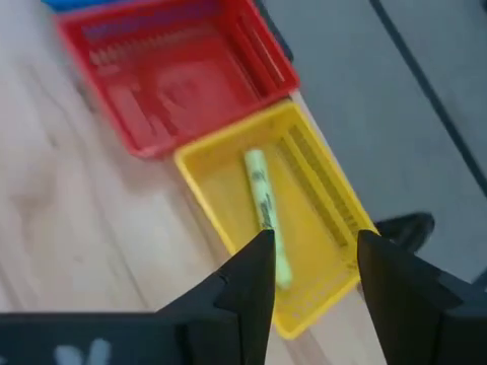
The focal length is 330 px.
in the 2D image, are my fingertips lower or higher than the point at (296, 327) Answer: Higher
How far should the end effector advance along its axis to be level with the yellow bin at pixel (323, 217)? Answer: Roughly 181mm
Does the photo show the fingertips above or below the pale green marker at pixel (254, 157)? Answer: Below
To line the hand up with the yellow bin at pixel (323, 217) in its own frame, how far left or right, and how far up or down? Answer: 24mm right; 81mm down
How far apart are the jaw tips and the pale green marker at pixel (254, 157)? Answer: Roughly 192mm
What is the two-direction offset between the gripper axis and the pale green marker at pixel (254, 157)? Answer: 39mm left; 25mm down
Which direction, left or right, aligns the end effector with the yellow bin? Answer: Right
